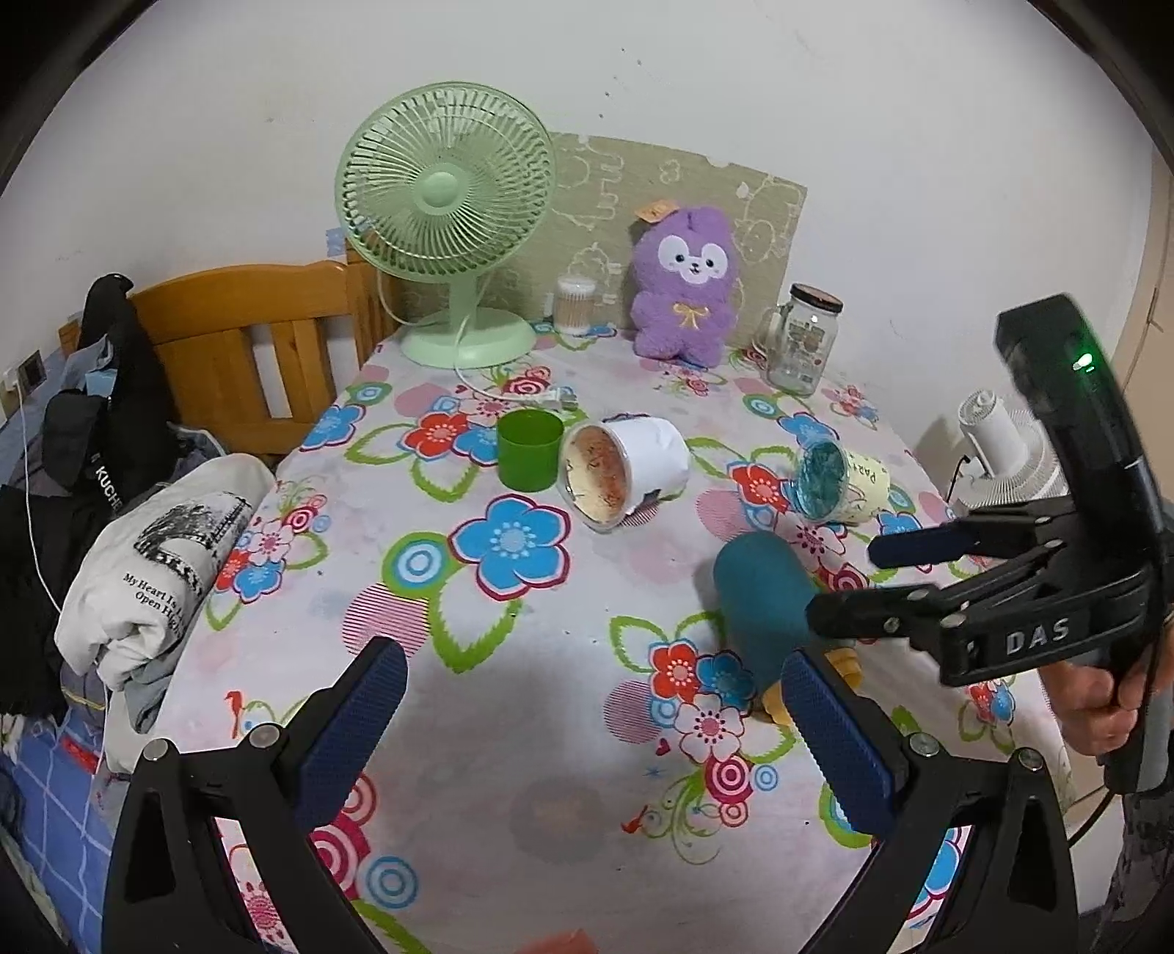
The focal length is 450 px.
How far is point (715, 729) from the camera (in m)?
0.222
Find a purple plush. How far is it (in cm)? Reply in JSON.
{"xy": [687, 260], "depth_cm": 48.3}
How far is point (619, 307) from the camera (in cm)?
60.2
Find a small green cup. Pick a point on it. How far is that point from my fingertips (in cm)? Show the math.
Where the fingertips would meet: pixel (590, 630), depth ≈ 13.1 cm
Small green cup: pixel (540, 472), depth ≈ 33.2 cm
Ahead = object depth - fingertip depth = 33.2 - 13.1 = 20.1 cm
Right of the fingertips ≈ -3.7 cm
Down from the fingertips ≈ -6.5 cm
Total distance = √(ahead² + right² + down²) = √(20.1² + (-3.7)² + (-6.5)²) = 21.4 cm
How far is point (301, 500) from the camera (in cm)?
30.5
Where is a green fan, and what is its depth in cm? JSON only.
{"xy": [446, 177], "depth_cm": 29.7}
